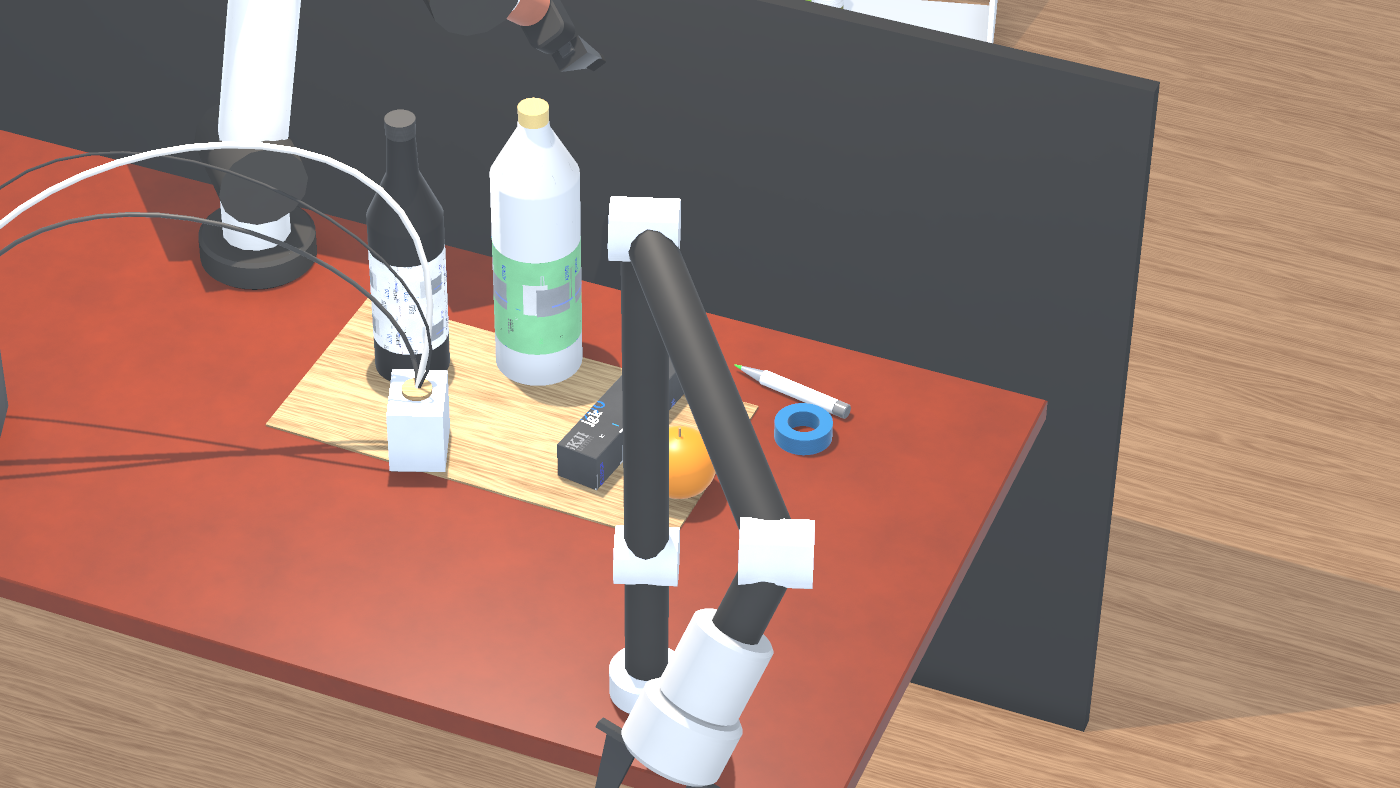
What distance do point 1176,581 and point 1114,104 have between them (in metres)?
0.947

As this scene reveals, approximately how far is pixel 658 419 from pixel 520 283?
0.540 m

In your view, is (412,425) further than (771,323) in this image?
No

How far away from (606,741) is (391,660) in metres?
0.581

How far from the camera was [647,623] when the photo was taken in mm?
3190

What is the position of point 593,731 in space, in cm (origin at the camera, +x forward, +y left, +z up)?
(323.5, 9.6, -30.5)

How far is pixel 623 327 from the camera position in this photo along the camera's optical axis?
2.960 meters

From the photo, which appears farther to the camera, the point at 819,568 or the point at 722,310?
the point at 722,310

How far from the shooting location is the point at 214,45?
413.6 cm

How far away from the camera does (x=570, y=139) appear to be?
158.06 inches

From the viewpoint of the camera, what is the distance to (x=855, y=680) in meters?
3.289

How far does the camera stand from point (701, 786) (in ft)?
8.985

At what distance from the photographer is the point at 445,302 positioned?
357.5 centimetres

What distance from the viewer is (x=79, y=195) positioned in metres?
3.852

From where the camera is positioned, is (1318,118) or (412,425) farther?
(1318,118)

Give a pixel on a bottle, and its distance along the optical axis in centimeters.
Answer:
(536,252), 350.1 centimeters

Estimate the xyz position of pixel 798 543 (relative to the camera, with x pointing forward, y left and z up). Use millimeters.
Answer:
(2679, -74, -112)

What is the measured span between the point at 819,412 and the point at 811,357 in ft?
0.367
